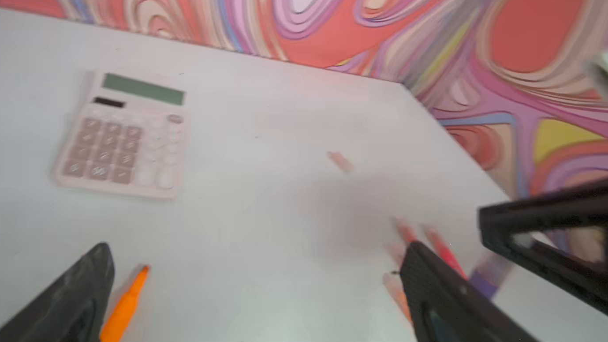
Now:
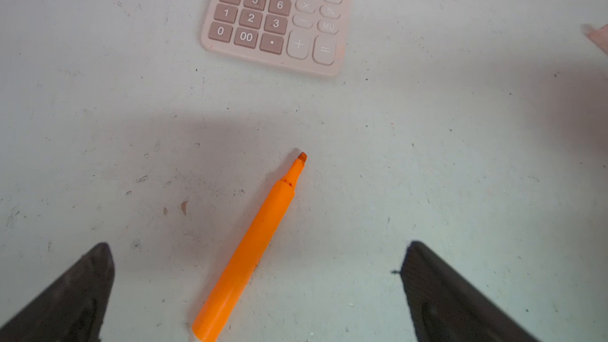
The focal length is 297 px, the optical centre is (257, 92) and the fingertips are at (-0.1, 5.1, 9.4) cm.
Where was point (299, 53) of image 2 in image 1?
[145, 181]
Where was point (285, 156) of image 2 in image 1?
[131, 271]
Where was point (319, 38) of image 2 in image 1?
[162, 169]
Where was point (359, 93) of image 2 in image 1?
[193, 209]
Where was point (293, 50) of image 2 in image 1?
[140, 179]
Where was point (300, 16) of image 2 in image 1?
[147, 153]
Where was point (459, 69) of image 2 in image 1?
[257, 185]
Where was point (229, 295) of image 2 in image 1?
out of view
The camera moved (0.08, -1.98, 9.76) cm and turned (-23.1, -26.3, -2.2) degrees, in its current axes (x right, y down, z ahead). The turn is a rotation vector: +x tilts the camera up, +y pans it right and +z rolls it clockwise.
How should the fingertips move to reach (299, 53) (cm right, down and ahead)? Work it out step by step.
In image 1: (145, 181)
Lens distortion: small, but non-square pixels can throw off triangulation
Depth ≈ 23.9 cm
Right of the camera ≈ 3.4 cm
Down from the camera ≈ -2.9 cm
Offset = (right, down, depth) − fingertips = (3.4, -2.9, 23.9) − (-0.1, 5.1, 9.4) = (3.5, -8.0, 14.5) cm
If I closed now, would that point be between the fingertips? no
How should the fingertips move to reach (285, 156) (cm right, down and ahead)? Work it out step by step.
In image 1: (131, 271)
Lens distortion: small, but non-square pixels can throw off triangulation
Depth ≈ 21.9 cm
Right of the camera ≈ 2.1 cm
Down from the camera ≈ 4.4 cm
Offset = (right, down, depth) − fingertips = (2.1, 4.4, 21.9) − (-0.1, 5.1, 9.4) = (2.2, -0.7, 12.5) cm
If I closed now, would that point be between the fingertips? no
